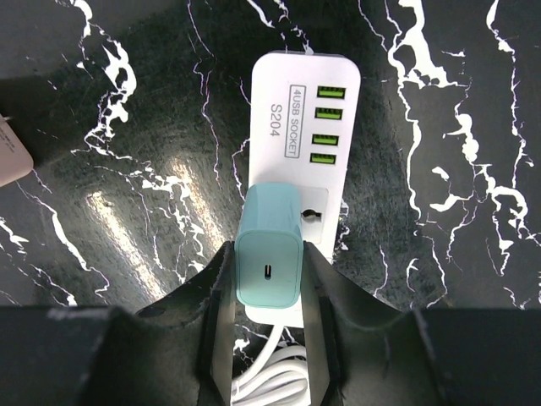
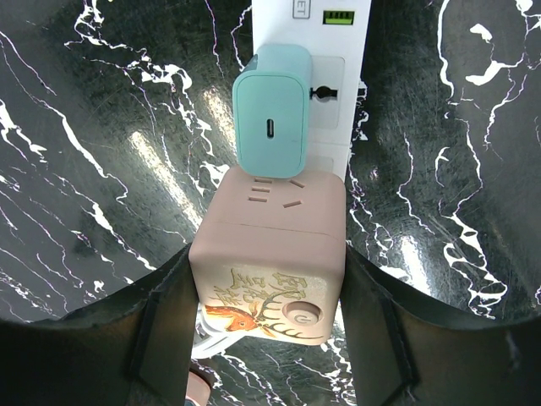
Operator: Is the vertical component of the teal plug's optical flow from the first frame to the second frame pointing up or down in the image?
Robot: up
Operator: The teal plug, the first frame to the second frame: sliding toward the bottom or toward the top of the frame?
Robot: toward the top
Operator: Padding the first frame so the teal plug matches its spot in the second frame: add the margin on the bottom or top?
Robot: bottom
